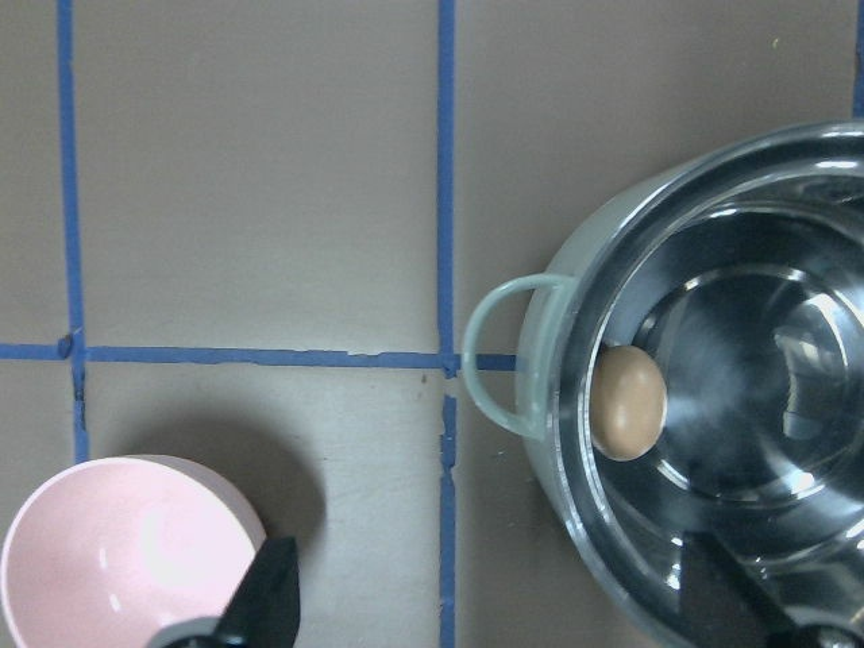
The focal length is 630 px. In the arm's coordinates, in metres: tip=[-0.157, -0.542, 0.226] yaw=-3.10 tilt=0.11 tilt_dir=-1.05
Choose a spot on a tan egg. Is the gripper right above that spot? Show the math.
Tan egg: at (628, 385)
Spot straight below the gripper: (477, 411)
Error right in the image ~ 0.074 m
Error up in the image ~ 0.025 m
Image right, in the arm's axes = (cos(yaw), sin(yaw)) = (cos(-3.10), sin(-3.10)) = (-0.999, -0.042)
Image up, in the arm's axes = (-sin(yaw), cos(yaw)) = (0.042, -0.999)
Move = error right * image right + error up * image up = 0.074 * (-0.999, -0.042) + 0.025 * (0.042, -0.999) = (-0.073, -0.028) m
New position = tip + move = (-0.157, -0.542) + (-0.073, -0.028) = (-0.230, -0.570) m
Length of the move = sqrt((-0.073)**2 + (-0.028)**2) = 0.078 m
Lined up (within 0.02 m)? 0.078 >= 0.02, so no
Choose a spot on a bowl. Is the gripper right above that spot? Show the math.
Bowl: at (127, 547)
Spot straight below the gripper: (477, 411)
Error right in the image ~ -0.225 m
Error up in the image ~ -0.085 m
Image right, in the arm's axes = (cos(yaw), sin(yaw)) = (cos(-3.10), sin(-3.10)) = (-0.999, -0.042)
Image up, in the arm's axes = (-sin(yaw), cos(yaw)) = (0.042, -0.999)
Move = error right * image right + error up * image up = -0.225 * (-0.999, -0.042) + (-0.085) * (0.042, -0.999) = (0.221, 0.094) m
New position = tip + move = (-0.157, -0.542) + (0.221, 0.094) = (0.064, -0.448) m
Length of the move = sqrt(0.221**2 + 0.094**2) = 0.240 m
Lined up (within 0.02 m)? 0.240 >= 0.02, so no
